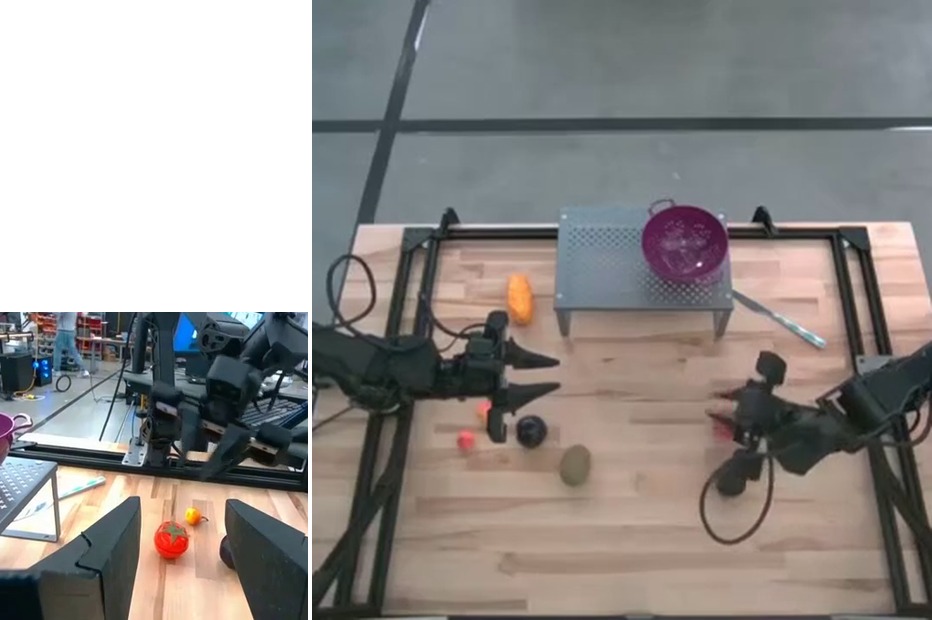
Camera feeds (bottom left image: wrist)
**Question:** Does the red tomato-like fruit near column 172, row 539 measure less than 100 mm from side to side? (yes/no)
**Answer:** Yes.

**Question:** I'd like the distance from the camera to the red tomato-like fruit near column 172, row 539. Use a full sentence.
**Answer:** The photo places the red tomato-like fruit near column 172, row 539 at a depth of 438 mm.

